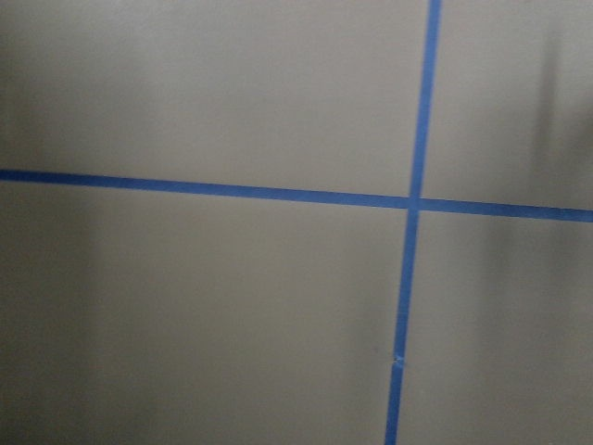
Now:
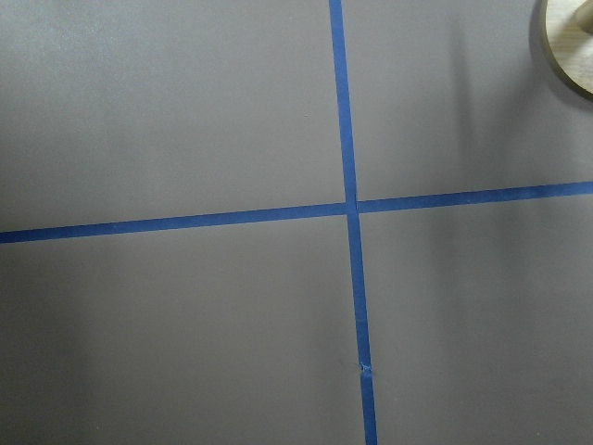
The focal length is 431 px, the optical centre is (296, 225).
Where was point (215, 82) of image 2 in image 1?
[297, 56]
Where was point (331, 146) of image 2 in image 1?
[404, 139]
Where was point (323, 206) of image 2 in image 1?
[386, 197]
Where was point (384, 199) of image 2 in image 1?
[447, 200]
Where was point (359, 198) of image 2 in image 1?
[422, 195]
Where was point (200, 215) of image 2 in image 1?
[262, 187]
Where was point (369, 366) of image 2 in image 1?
[402, 358]
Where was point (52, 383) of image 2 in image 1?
[94, 325]
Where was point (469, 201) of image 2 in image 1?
[530, 215]
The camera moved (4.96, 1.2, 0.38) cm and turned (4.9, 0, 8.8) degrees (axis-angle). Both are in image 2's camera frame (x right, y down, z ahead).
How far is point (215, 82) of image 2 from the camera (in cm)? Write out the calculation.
Match in image 1: (297, 56)
Lens distortion: small
Corrected for the turn = (297, 56) rotated by (-4.9, 0, -8.8) degrees = (275, 99)
Disparity in x = 275 - 215 = 60 px
Pixels from centre = 275 - 296 = -21 px
Depth = (focal length * move right - pixels from centre * move ahead) / disparity = (431 * 4.96 - (-21) * 0.38) / 60 = (2137.76 - (-7.98)) / 60 = 2145.74 / 60 = 35.8 cm
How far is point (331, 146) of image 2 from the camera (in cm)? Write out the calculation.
Match in image 1: (404, 139)
Lens distortion: small
Corrected for the turn = (404, 139) rotated by (-4.9, 0, -8.8) degrees = (391, 161)
Disparity in x = 391 - 331 = 60 px
Pixels from centre = 391 - 296 = 95 px
Depth = (focal length * move right - pixels from centre * move ahead) / disparity = (431 * 4.96 - 95 * 0.38) / 60 = (2137.76 - 36.1) / 60 = 2101.66 / 60 = 35.0 cm
